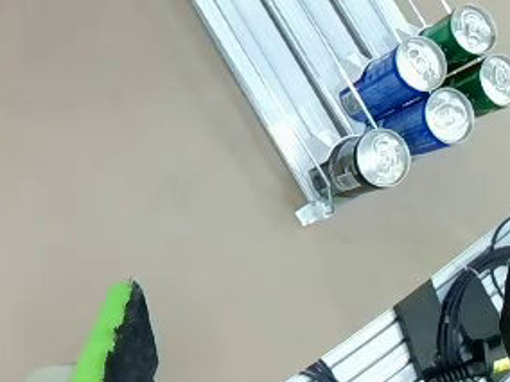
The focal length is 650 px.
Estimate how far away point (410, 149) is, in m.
0.613
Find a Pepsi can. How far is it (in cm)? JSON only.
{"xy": [435, 122], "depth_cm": 56.6}
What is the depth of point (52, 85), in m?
0.609
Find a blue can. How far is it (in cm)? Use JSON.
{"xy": [399, 78], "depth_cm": 56.9}
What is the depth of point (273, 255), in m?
0.640
